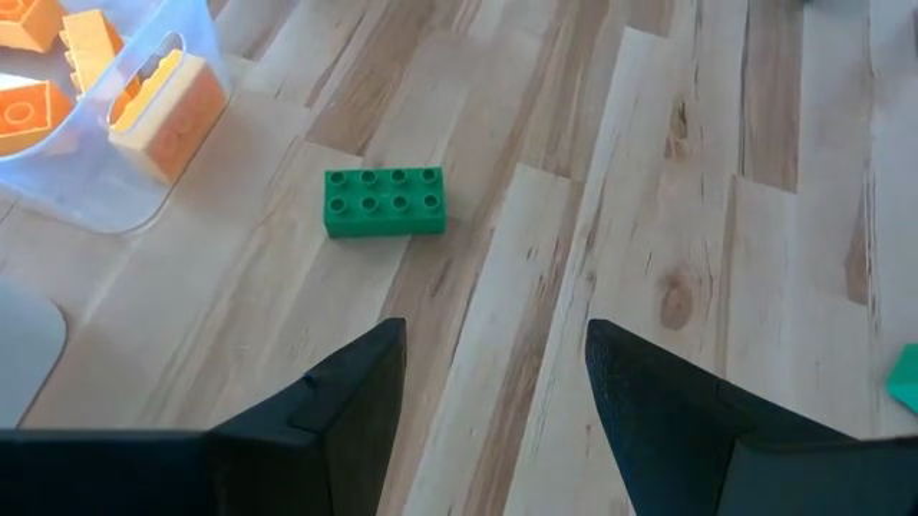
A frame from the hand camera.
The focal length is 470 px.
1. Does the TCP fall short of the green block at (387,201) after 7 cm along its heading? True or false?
True.
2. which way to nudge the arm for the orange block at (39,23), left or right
I'd say left.
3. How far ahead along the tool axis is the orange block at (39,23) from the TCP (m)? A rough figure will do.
Approximately 0.21 m.
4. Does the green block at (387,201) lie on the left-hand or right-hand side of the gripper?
Left, no doubt.
